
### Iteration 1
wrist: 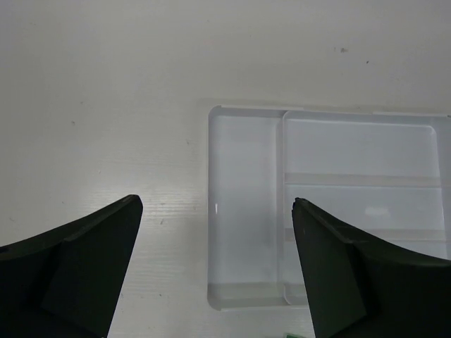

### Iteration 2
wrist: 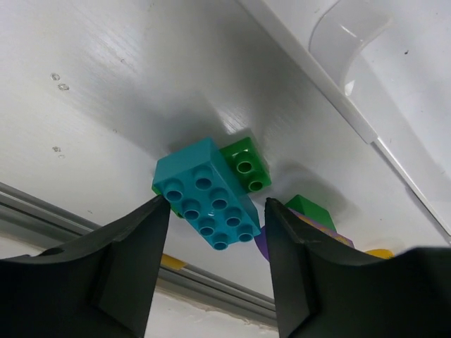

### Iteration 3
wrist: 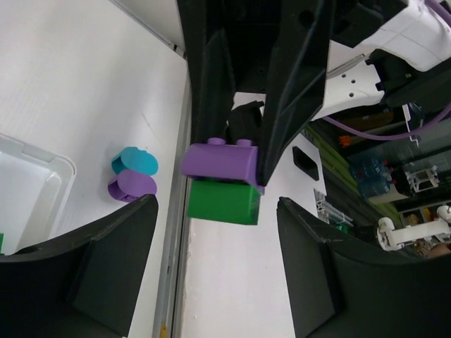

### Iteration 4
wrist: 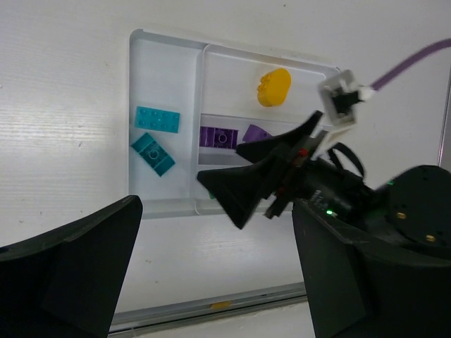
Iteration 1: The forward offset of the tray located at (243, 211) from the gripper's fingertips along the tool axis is 128 millimetres.
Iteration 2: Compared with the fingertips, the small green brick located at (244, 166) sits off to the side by 16 millimetres to the right.
